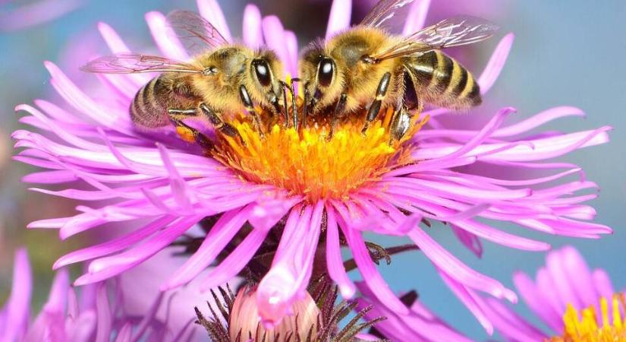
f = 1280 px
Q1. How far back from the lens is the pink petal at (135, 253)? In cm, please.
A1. 7.6 cm

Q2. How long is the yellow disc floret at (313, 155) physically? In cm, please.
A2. 1.3 cm

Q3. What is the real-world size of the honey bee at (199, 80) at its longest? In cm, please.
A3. 1.4 cm

